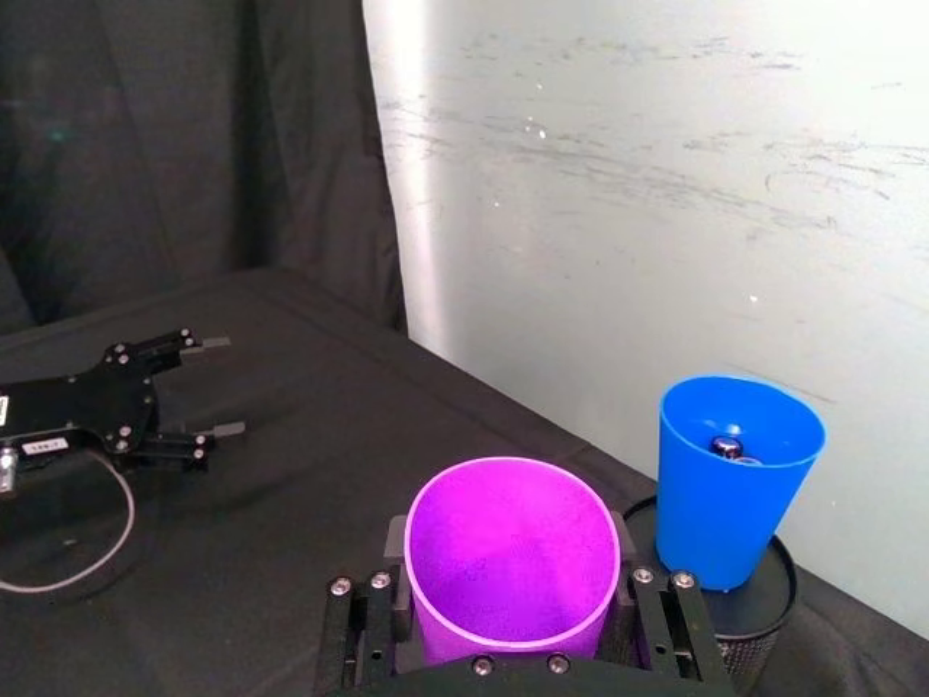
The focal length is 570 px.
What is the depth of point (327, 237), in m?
0.944
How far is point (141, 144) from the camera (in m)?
0.725
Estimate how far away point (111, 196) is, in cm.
73.2
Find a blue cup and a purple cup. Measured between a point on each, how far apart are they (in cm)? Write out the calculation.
Blue cup: pixel (720, 507), depth ≈ 22.4 cm
Purple cup: pixel (511, 543), depth ≈ 17.3 cm
Offset across the image ≈ 8.7 cm
Depth offset = 22.4 − 17.3 = 5.1 cm
Straight-line distance = √(offset across the image² + depth offset²) = √(8.7² + 5.1²) = 10.1 cm
